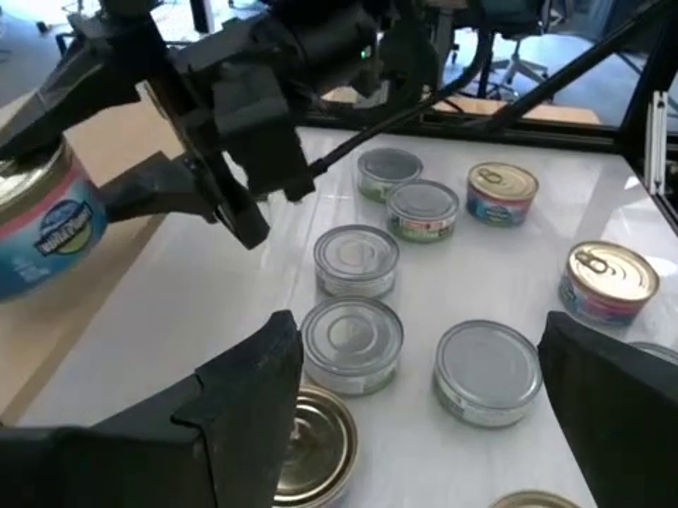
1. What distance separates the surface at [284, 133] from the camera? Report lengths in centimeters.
21.4 centimeters
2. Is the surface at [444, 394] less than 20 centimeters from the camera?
no
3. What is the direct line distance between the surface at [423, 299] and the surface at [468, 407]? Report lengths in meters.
0.138 meters
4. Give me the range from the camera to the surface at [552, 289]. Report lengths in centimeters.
45.7 centimeters
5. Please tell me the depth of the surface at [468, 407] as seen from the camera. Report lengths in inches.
13.0 inches
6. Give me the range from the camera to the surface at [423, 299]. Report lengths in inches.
17.7 inches
